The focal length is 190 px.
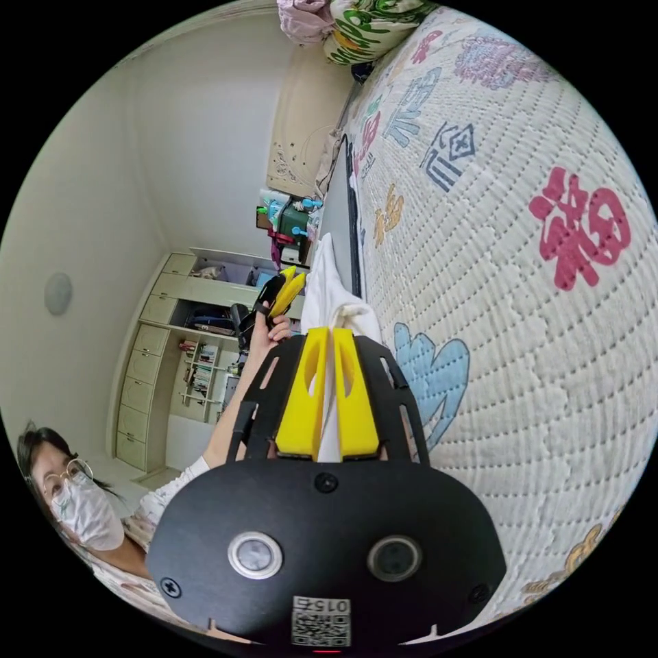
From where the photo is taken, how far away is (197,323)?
337.3 cm

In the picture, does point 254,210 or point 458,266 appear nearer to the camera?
point 458,266

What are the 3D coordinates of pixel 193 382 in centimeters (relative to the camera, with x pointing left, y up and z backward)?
(279.4, -90.8, -339.9)

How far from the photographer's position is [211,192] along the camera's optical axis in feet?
7.449

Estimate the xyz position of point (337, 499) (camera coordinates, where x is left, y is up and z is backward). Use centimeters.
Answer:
(-0.2, -4.3, -4.1)

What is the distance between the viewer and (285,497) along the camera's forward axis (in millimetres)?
41

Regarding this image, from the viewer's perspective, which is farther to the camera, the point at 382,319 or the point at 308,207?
the point at 308,207

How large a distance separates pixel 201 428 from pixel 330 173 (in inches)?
183.16

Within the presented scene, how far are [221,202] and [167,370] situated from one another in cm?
329.1

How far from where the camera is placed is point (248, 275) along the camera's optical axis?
13.157ft

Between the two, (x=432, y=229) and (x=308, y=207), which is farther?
(x=308, y=207)

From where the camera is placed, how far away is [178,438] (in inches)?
116.83

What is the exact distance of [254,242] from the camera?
3.328 m

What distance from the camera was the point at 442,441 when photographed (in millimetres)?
125

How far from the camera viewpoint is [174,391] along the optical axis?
3272 mm

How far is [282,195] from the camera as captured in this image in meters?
2.418

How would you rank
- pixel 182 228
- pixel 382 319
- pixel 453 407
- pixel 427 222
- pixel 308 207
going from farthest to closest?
pixel 182 228 → pixel 308 207 → pixel 382 319 → pixel 427 222 → pixel 453 407

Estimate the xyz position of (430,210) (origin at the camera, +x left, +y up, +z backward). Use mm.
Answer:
(-109, 138, -167)

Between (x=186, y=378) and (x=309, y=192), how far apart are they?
13.379 ft

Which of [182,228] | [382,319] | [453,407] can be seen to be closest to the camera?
[453,407]

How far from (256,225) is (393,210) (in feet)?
11.633

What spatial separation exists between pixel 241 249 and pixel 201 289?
3.810 feet
